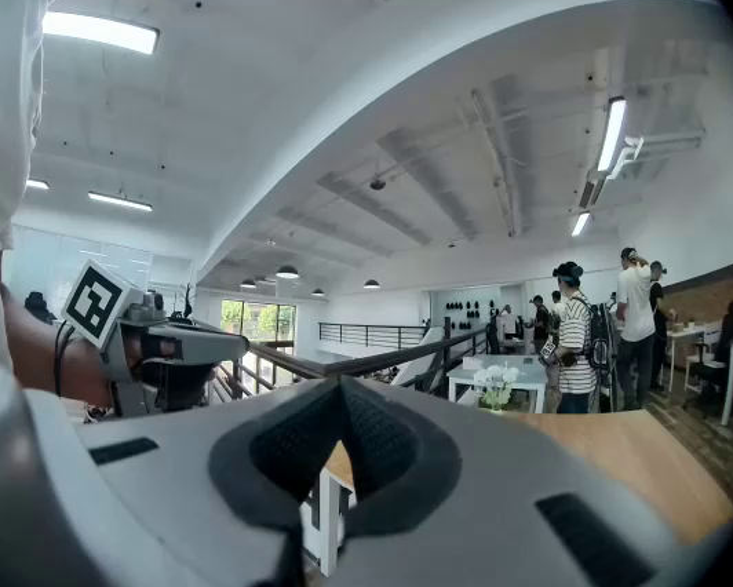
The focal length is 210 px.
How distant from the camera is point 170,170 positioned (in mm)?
2331

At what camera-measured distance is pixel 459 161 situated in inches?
114.83

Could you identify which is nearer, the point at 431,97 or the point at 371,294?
the point at 431,97

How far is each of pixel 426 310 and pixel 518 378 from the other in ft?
18.00

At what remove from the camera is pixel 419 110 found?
0.77 metres

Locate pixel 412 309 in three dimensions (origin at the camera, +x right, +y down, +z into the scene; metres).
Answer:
(1.542, 0.534, 6.924)

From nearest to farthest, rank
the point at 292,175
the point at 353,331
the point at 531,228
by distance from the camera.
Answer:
1. the point at 292,175
2. the point at 531,228
3. the point at 353,331

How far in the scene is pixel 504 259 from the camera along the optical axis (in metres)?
5.58

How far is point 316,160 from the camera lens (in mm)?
1090

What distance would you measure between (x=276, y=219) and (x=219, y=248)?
91.94 inches

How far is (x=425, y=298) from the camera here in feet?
22.72

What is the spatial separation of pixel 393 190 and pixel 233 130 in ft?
10.09

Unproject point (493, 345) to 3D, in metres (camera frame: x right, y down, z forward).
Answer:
(1.951, 0.803, 2.950)

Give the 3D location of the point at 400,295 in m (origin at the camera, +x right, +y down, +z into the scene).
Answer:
(1.151, 0.075, 7.074)

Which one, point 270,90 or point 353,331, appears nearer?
point 270,90

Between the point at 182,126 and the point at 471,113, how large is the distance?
3.80 metres

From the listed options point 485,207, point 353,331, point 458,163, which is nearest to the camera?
point 458,163

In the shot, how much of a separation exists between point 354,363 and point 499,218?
5481mm

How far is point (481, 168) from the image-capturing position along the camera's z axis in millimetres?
3003

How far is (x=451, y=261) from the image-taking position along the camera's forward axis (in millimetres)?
6582

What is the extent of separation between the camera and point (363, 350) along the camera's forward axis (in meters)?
6.99

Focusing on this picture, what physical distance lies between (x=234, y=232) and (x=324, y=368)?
6.761 feet

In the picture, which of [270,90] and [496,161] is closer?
[270,90]
